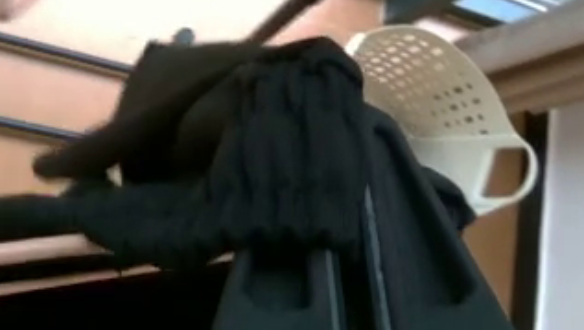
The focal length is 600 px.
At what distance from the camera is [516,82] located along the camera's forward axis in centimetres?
130.8

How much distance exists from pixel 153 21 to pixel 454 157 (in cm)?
68.1

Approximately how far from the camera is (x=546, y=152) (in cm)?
143.7

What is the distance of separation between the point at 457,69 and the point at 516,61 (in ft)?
0.571

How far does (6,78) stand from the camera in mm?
1102

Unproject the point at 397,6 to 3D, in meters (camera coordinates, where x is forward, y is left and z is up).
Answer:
(1.402, -0.249, 0.381)

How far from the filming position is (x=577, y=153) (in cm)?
135.6

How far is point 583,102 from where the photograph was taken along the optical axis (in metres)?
1.364

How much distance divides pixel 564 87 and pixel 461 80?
249 mm

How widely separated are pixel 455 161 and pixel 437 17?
0.458 meters

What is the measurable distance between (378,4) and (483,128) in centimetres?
44.9

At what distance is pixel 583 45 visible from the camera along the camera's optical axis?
45.32 inches

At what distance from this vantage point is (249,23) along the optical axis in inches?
51.16

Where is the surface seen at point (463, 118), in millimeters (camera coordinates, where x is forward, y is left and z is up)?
(1216, -351, 97)

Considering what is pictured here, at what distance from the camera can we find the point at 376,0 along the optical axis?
4.715 ft

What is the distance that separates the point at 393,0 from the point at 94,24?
0.700 m

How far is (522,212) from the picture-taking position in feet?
4.782

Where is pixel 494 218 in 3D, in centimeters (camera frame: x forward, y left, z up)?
(145.8, -49.5, -12.9)
